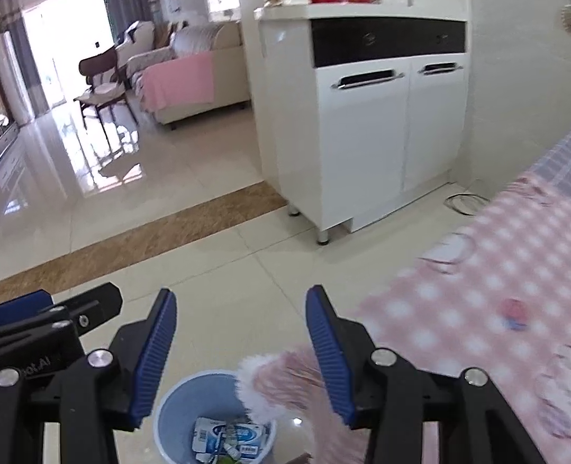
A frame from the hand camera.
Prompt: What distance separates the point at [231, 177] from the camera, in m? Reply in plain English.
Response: Seen from the camera, the point at [231, 177] lies at a depth of 1.78 metres.

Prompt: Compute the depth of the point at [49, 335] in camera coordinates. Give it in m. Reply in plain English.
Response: The point at [49, 335] is at a depth of 0.08 metres.

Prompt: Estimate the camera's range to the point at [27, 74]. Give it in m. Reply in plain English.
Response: The point at [27, 74] is at a depth of 3.72 metres.

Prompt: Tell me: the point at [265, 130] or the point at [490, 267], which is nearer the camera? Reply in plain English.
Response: The point at [265, 130] and the point at [490, 267] differ in depth, and the closer of them is the point at [490, 267].

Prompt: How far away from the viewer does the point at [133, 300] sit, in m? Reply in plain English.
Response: Along the camera's viewing axis, the point at [133, 300] is 1.10 metres out.

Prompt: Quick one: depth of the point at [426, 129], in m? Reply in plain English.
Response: The distance from the camera to the point at [426, 129] is 1.23 metres.

